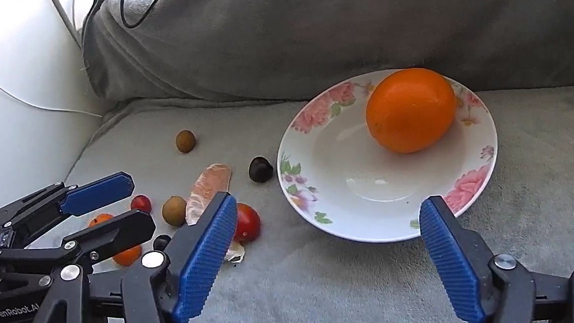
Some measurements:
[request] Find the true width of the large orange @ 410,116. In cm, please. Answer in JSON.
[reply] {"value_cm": 7.3}
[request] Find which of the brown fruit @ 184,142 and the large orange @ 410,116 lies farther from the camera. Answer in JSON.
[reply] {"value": "brown fruit"}
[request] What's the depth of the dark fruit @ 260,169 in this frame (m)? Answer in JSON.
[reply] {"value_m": 0.277}
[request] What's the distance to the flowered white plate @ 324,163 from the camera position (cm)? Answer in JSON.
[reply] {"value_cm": 26.5}
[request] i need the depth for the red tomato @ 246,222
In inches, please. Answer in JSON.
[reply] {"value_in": 9.1}
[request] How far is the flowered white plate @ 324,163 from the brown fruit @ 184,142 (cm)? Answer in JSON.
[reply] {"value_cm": 18.8}
